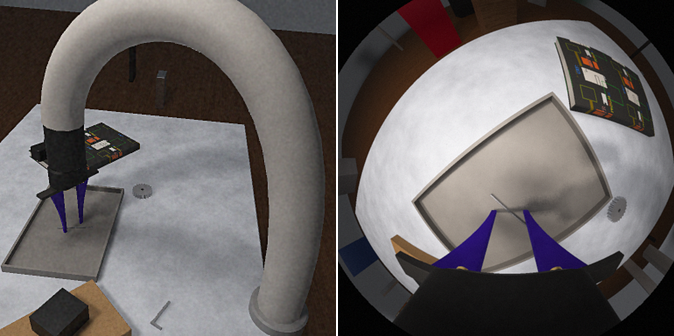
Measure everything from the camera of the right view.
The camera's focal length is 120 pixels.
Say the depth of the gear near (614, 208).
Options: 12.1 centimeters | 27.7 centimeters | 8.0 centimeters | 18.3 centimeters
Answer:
12.1 centimeters
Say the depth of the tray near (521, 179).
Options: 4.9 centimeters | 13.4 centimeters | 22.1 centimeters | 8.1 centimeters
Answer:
13.4 centimeters
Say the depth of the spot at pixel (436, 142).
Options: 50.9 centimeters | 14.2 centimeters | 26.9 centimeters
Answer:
14.2 centimeters
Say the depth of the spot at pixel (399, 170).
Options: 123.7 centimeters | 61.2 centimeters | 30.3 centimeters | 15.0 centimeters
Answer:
15.0 centimeters
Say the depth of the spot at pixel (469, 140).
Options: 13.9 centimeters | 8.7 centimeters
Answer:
13.9 centimeters
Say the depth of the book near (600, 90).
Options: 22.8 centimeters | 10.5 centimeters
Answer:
10.5 centimeters
